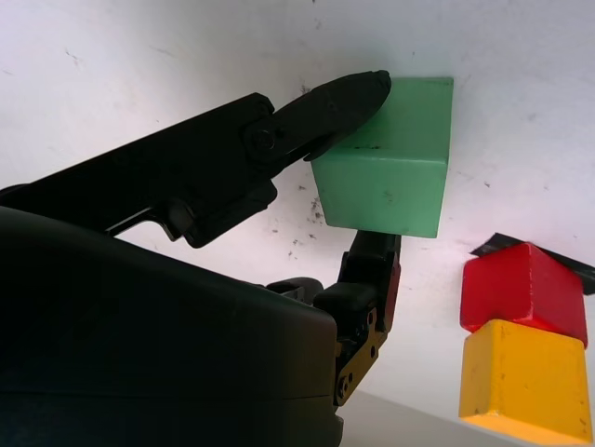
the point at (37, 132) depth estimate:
0.265 m
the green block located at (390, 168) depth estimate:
0.123 m
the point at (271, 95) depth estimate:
0.177 m
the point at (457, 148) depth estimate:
0.173 m
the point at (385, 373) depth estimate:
0.583 m
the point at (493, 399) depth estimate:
0.177 m
